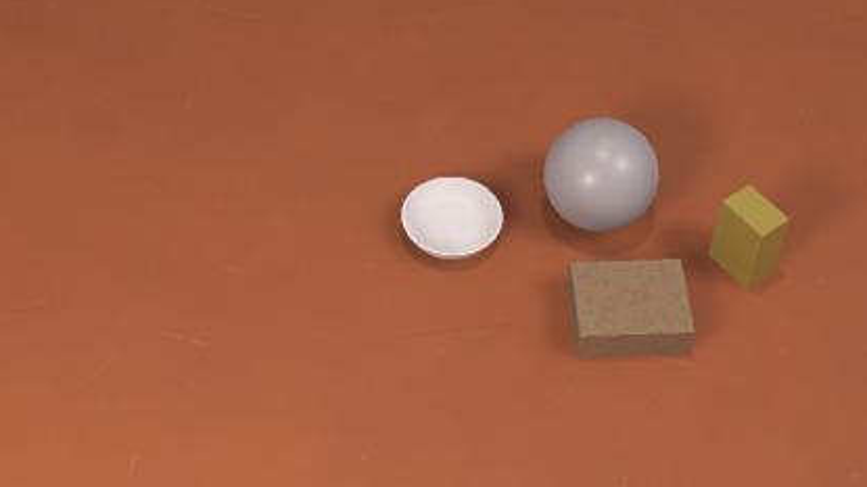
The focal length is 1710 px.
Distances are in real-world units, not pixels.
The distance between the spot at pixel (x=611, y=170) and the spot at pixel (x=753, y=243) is 9.0 cm.
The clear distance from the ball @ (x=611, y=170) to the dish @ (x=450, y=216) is 2.8 cm.
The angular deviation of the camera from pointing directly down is 38°.
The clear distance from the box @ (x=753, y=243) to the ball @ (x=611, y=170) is 3.9 cm.
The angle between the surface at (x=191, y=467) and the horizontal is 0°.
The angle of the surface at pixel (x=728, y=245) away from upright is 0°.
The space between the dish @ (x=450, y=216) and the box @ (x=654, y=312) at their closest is 4.7 cm.
